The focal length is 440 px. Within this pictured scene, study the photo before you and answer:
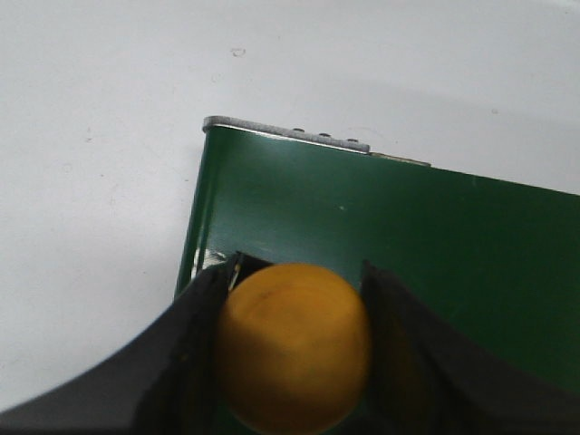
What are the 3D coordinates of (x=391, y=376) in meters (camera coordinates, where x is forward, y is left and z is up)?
(0.098, -0.022, -0.039)

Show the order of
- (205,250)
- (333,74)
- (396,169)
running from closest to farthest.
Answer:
1. (205,250)
2. (396,169)
3. (333,74)

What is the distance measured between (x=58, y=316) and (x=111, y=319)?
28mm

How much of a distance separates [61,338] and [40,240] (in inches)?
2.21

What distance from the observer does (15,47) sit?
274mm

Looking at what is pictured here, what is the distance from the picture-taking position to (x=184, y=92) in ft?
0.933

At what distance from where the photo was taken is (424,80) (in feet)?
1.029

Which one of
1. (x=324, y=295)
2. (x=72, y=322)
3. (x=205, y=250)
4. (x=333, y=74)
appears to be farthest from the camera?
(x=333, y=74)

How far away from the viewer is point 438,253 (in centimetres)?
21.6

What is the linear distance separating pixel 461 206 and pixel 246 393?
15.9cm

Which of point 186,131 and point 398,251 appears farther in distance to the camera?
point 186,131

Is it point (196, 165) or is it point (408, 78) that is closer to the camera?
point (196, 165)

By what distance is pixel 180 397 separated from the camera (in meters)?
0.079

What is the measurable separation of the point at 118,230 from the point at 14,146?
0.255ft

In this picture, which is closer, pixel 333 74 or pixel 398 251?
pixel 398 251

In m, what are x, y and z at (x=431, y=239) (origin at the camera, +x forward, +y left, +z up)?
(0.217, -0.069, -0.021)

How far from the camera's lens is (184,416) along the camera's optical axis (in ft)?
0.269

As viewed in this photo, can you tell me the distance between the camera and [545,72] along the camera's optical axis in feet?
1.083

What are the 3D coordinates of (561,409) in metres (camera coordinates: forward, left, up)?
(0.061, -0.037, -0.029)

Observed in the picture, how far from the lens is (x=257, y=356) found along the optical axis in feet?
0.334

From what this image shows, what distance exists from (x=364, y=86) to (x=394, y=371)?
0.240 metres

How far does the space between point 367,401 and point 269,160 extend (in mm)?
122

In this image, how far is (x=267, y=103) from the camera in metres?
0.292
